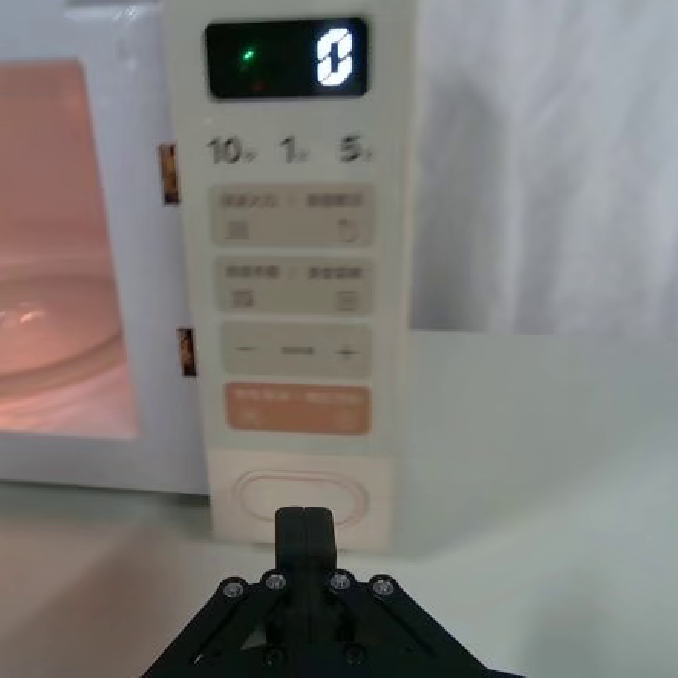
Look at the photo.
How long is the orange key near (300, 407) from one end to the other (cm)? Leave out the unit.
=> 5.8
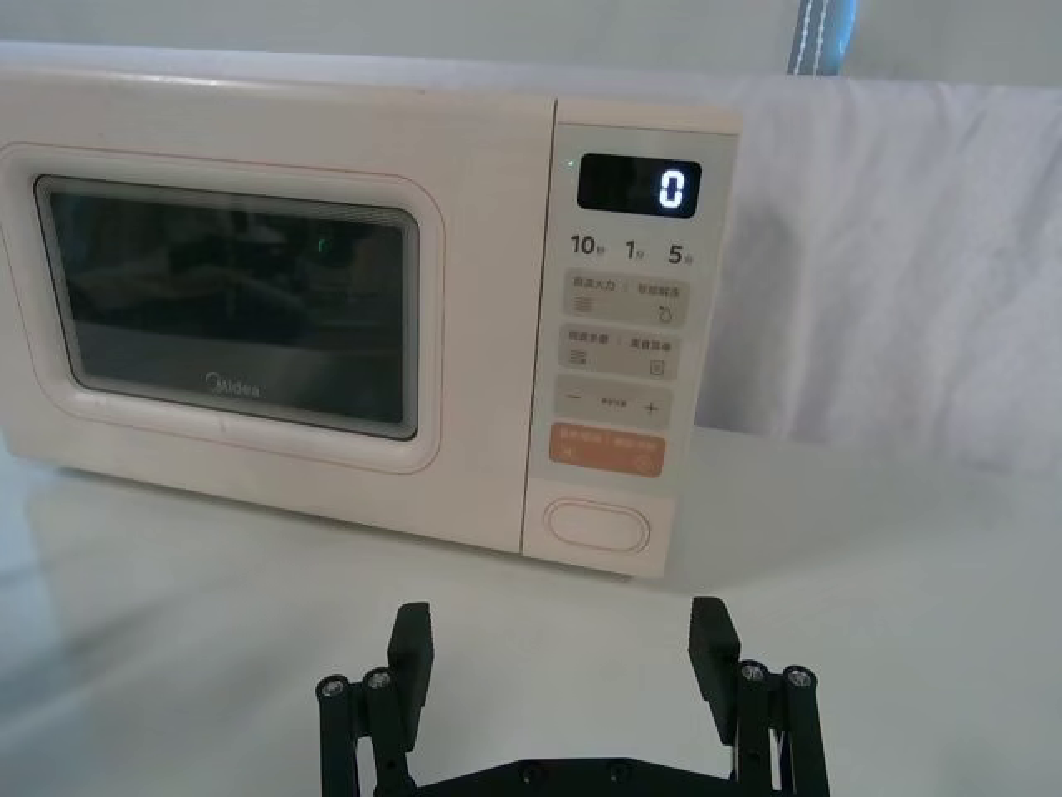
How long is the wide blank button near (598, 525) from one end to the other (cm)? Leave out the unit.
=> 5.8
